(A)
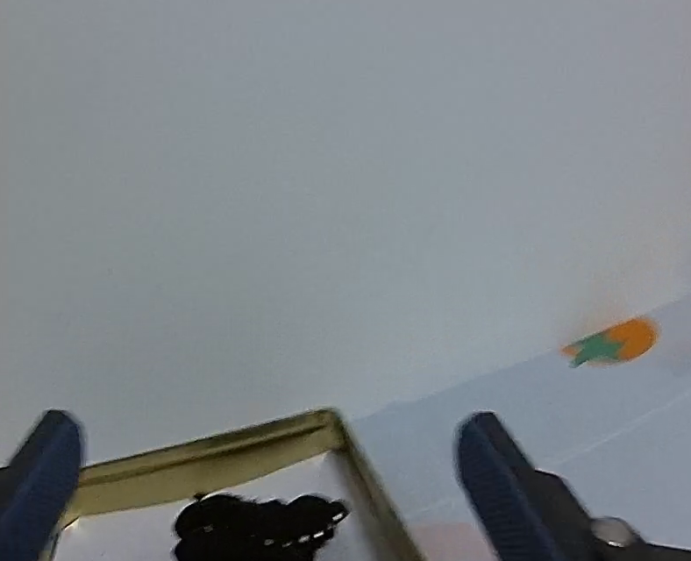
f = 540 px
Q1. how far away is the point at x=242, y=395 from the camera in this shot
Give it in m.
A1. 0.364

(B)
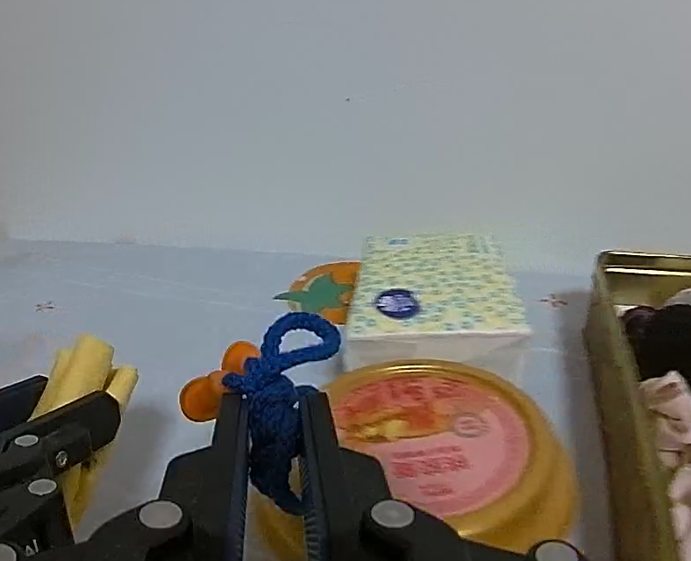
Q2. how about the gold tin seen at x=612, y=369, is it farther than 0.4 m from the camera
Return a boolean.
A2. false

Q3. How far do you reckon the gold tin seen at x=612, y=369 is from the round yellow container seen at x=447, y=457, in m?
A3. 0.110

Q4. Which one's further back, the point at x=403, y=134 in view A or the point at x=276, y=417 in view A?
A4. point at x=276, y=417 in view A

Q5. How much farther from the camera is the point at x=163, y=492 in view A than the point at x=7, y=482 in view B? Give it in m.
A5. 0.189

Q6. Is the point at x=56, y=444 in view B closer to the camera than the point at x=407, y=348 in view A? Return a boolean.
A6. true

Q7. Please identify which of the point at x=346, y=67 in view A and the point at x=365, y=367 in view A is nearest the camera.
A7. point at x=346, y=67 in view A

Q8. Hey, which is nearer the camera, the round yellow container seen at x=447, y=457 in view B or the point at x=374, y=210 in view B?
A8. round yellow container seen at x=447, y=457 in view B

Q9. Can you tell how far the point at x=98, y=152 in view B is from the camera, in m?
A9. 0.467

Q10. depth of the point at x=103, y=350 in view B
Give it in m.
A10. 0.177

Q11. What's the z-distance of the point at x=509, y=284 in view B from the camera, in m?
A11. 0.273

